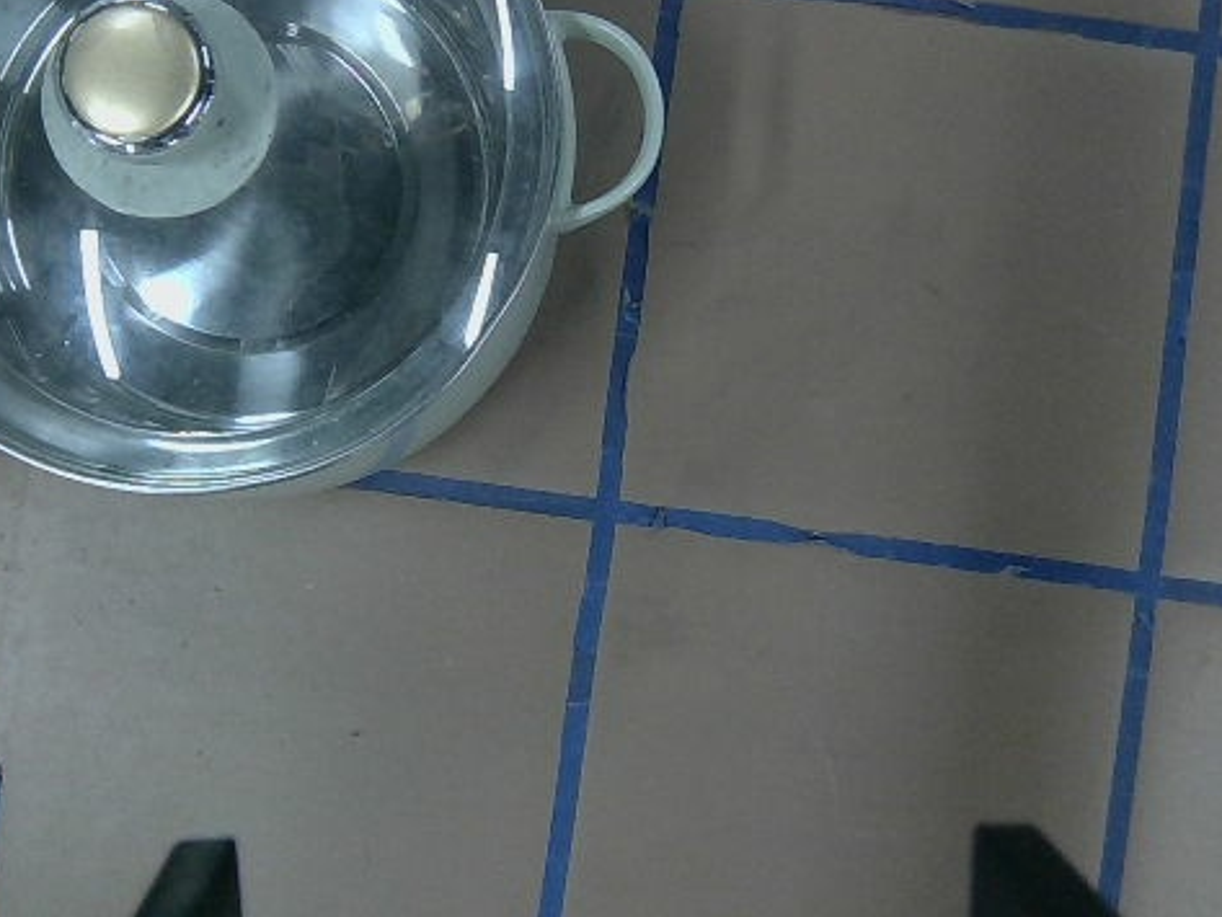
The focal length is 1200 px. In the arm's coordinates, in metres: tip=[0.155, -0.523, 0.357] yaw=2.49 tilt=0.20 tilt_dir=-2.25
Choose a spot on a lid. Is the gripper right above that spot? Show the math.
Lid: at (324, 192)
Spot straight below the gripper: (537, 633)
Error right in the picture ≈ -0.083 m
Error up in the picture ≈ 0.181 m
Picture right, in the arm's axes = (cos(yaw), sin(yaw)) = (cos(2.49), sin(2.49)) = (-0.795, 0.606)
Picture up, in the arm's axes = (-sin(yaw), cos(yaw)) = (-0.606, -0.795)
Move = error right · picture right + error up · picture up = -0.083 · (-0.795, 0.606) + 0.181 · (-0.606, -0.795) = (-0.044, -0.194) m
Goal = tip + move = (0.155, -0.523) + (-0.044, -0.194) = (0.111, -0.717) m
Distance to move = √((-0.044)² + (-0.194)²) = 0.199 m
Lined up (within 0.02 m)? 0.199 ≥ 0.02, so no
